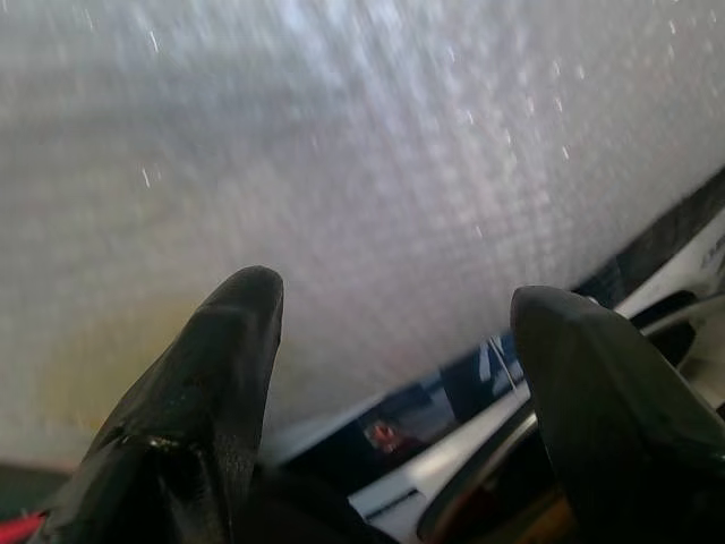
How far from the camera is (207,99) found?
0.348 ft

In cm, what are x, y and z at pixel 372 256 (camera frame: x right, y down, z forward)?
(0.2, -0.4, 15.4)

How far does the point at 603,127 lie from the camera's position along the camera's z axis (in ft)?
0.539

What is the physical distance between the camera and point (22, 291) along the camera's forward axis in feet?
0.382

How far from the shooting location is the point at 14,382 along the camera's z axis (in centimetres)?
13.3

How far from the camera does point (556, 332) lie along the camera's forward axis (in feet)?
0.262

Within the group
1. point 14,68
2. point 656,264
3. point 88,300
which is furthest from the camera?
point 656,264

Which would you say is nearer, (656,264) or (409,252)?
(409,252)

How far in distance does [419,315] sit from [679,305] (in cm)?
37.6

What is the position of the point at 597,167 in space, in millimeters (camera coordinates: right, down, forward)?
(88, -39, 175)

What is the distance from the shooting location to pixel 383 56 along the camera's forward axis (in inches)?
4.50

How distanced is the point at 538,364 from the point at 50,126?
111 mm

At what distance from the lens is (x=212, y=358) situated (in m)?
0.065

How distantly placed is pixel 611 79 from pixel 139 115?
5.73 inches

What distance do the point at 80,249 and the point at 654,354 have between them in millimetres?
127

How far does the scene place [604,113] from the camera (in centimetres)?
16.1

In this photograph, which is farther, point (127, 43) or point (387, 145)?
point (387, 145)

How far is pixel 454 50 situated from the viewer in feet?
0.394

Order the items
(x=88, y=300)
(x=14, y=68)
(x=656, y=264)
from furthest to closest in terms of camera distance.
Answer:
(x=656, y=264), (x=88, y=300), (x=14, y=68)

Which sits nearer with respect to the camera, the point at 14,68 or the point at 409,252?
the point at 14,68

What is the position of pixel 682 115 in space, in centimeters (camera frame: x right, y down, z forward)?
(12.7, -6.1, 18.3)

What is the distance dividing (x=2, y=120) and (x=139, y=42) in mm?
31

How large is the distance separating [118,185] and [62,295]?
3.7cm
